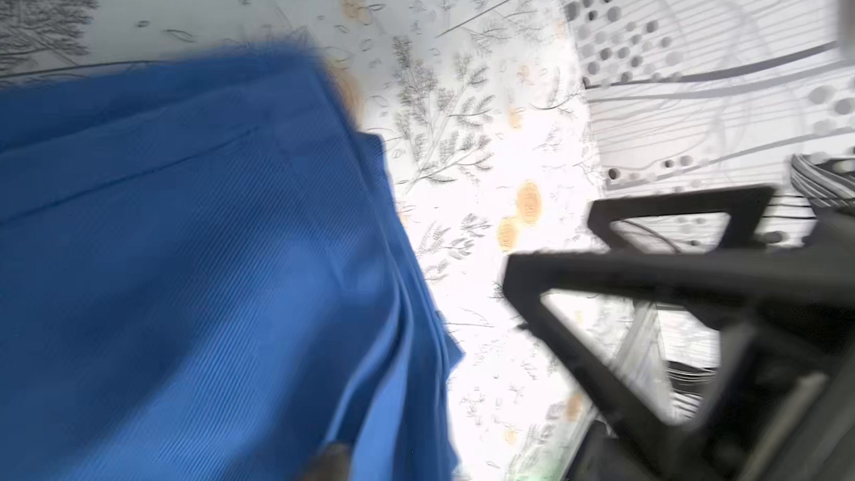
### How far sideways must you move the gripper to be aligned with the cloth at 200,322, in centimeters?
Left by 9.9 centimeters.

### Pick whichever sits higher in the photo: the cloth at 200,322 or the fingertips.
The cloth at 200,322.

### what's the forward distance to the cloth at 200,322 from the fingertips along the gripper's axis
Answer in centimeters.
4.5 centimeters.

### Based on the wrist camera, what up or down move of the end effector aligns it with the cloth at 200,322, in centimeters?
Up by 0.7 centimeters.

